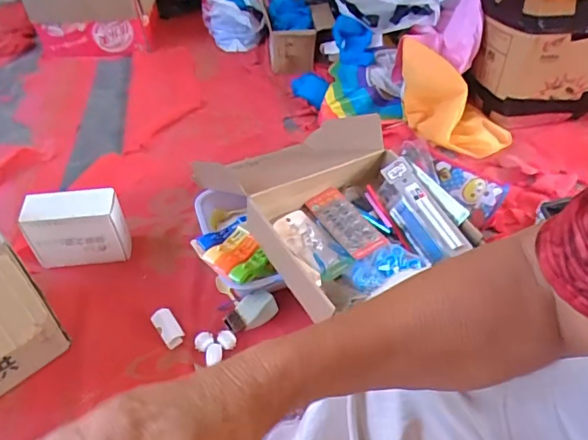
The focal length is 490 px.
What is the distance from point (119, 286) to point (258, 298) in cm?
30.2

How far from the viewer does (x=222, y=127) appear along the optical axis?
1.33m

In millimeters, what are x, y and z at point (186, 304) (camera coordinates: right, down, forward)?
(-203, 159, 907)

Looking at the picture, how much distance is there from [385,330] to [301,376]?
0.06m

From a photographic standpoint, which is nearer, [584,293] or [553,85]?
[584,293]

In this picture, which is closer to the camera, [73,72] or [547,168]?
[547,168]

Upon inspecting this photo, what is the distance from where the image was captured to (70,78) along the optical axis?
142.1 centimetres

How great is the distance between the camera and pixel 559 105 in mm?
1277

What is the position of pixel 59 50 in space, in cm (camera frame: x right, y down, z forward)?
(-78.1, -56.5, 158.7)

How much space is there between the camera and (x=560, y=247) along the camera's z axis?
283mm

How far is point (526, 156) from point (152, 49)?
3.873ft

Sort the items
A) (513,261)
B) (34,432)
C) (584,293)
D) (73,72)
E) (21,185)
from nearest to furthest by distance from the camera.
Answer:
(584,293)
(513,261)
(34,432)
(21,185)
(73,72)

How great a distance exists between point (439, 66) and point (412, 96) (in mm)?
136

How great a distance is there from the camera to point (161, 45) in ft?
5.25

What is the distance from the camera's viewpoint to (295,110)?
136.0 cm

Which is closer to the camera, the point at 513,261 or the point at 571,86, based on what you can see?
the point at 513,261

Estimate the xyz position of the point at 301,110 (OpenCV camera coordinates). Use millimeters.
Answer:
(20, -304, 1353)

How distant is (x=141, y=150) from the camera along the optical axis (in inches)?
48.43

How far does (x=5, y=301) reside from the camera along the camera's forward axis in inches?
25.67

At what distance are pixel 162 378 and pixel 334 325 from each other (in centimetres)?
61.8

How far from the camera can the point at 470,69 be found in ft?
4.31

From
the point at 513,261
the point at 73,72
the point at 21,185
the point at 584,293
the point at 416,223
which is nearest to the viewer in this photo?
the point at 584,293

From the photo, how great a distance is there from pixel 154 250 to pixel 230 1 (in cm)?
89.5
